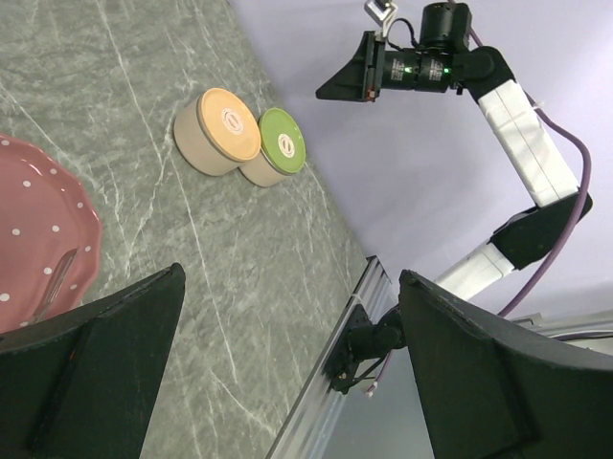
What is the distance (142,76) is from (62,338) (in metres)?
0.55

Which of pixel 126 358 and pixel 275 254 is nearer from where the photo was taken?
pixel 126 358

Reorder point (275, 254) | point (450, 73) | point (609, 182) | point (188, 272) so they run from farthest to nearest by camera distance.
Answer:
point (609, 182), point (275, 254), point (450, 73), point (188, 272)

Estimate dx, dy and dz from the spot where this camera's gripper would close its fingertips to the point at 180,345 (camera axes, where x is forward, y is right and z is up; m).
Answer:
(0.302, -0.145, -0.120)

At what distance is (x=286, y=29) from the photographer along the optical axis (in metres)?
0.81

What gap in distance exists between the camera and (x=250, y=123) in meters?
0.59

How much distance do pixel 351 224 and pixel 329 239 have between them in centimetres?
14.2

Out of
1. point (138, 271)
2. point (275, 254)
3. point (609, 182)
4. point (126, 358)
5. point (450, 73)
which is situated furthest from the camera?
point (609, 182)

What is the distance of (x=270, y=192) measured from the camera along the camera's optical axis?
2.279 ft

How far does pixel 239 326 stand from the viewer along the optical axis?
53.6cm

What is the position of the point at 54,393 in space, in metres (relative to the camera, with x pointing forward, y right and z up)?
(0.074, -0.050, -0.032)

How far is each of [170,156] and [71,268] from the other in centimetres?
22.1

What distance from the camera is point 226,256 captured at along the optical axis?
1.828 ft

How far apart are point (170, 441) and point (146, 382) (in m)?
0.36

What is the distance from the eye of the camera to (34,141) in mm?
390

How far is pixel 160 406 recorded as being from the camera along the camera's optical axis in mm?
408

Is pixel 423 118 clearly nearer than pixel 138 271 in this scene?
No

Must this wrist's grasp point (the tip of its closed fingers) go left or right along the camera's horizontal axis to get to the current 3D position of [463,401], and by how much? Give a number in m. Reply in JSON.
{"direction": "right", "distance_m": 0.044}

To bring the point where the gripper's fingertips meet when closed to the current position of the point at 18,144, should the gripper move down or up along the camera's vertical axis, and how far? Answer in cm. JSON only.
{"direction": "up", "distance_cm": 10.1}

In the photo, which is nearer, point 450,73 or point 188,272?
point 188,272

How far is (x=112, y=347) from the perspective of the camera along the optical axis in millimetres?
95

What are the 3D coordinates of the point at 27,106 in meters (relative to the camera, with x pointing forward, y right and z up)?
(0.396, -0.297, 0.134)

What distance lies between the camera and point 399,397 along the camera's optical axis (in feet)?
2.75

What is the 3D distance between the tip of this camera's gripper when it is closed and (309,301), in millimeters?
550

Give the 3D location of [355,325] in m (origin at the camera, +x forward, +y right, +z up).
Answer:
(0.765, 0.103, -0.191)

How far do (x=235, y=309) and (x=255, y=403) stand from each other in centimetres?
13.1

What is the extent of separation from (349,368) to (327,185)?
0.41 metres
